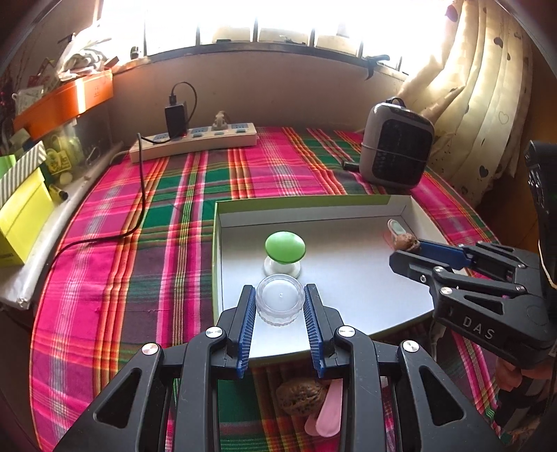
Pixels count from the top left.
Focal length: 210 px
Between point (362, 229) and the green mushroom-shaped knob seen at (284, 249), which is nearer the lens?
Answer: The green mushroom-shaped knob seen at (284, 249)
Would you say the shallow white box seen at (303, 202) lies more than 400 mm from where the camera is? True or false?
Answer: False
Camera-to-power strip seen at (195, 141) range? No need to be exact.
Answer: 343 mm
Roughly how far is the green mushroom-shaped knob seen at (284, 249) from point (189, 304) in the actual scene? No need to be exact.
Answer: 92 mm
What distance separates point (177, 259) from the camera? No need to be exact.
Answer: 193 mm
